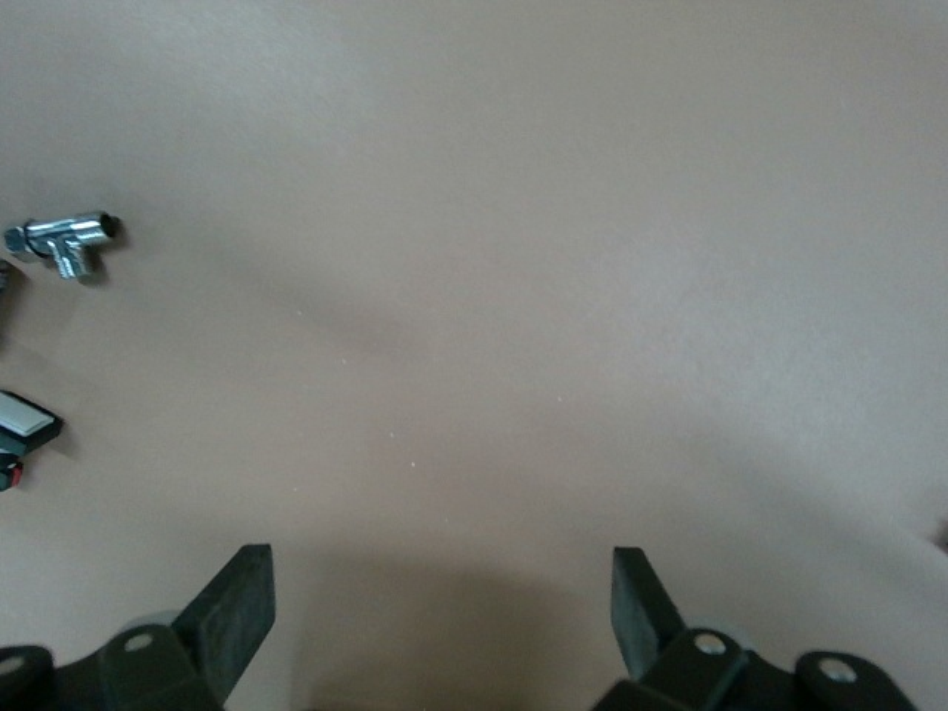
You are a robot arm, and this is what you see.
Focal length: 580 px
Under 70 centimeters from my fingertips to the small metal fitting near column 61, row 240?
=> yes
